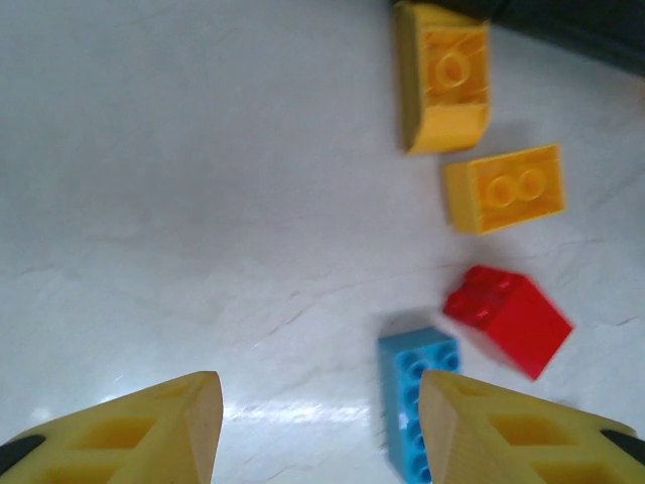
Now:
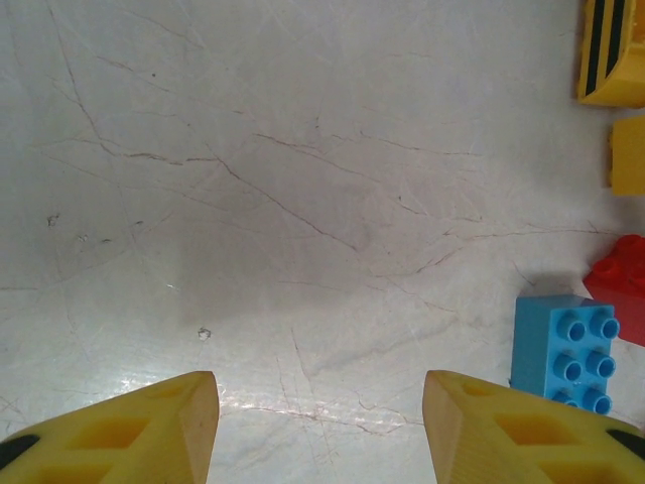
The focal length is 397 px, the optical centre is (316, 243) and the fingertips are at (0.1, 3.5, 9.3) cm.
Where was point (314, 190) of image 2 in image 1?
[155, 278]
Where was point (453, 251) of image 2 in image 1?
[303, 308]
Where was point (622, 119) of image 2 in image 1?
[451, 163]
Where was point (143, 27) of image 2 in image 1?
out of view
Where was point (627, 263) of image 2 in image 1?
[470, 296]
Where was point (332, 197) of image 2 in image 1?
[173, 282]
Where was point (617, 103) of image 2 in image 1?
[441, 150]
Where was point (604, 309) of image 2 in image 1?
[448, 344]
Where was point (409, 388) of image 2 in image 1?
[282, 437]
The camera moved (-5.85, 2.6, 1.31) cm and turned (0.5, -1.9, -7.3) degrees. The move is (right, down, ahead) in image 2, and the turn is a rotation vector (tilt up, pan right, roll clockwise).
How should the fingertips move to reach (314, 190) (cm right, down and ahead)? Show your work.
Same point in image 1: (155, 278)
Lens distortion: small
Corrected for the turn = (155, 278) rotated by (-0.5, 1.9, 7.3) degrees = (167, 261)
Parallax in x = 167 - 314 = -147 px
Pixels from centre = 167 - 316 = -149 px
Depth = (focal length * move right - pixels from centre * move ahead) / parallax = (397 * (-5.85) - (-149) * 1.31) / (-147) = (-2322.45 - (-195.19)) / (-147) = -2127.26 / (-147) = 14.5 cm
Right of the camera = (x - centre x) * depth / focal length = (314 - 316) * 14.5 / 397 = -0.1 cm
Down from the camera = (y - centre y) * depth / focal length = (190 - 243) * 14.5 / 397 = -1.9 cm
From the fingertips = (right, down, depth) - fingertips = (-0.1, -1.9, 14.5) - (0.1, 3.5, 9.3) = (-0.2, -5.4, 5.2) cm
Would the fingertips close on that exact spot? no
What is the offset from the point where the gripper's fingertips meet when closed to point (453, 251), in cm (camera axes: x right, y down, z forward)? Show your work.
Same point in image 1: (303, 308)
Lens distortion: small
Corrected for the turn = (303, 308) rotated by (-0.5, 1.9, 7.3) degrees = (308, 310)
Parallax in x = 308 - 453 = -145 px
Pixels from centre = 308 - 316 = -8 px
Depth = (focal length * move right - pixels from centre * move ahead) / parallax = (397 * (-5.85) - (-8) * 1.31) / (-145) = (-2322.45 - (-10.48)) / (-145) = -2311.97 / (-145) = 15.9 cm
Right of the camera = (x - centre x) * depth / focal length = (453 - 316) * 15.9 / 397 = 5.5 cm
Down from the camera = (y - centre y) * depth / focal length = (251 - 243) * 15.9 / 397 = 0.3 cm
From the fingertips = (right, down, depth) - fingertips = (5.5, 0.3, 15.9) - (0.1, 3.5, 9.3) = (5.4, -3.2, 6.6) cm
Would the fingertips close on that exact spot? no
